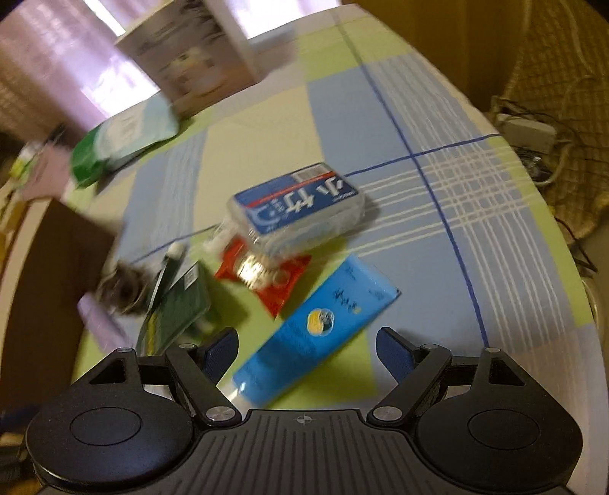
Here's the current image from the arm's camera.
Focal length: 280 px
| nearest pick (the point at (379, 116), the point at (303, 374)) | the point at (303, 374) |
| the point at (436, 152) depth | 214 mm |
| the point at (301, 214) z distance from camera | 179 mm |
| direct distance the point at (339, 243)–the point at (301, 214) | 49 mm |
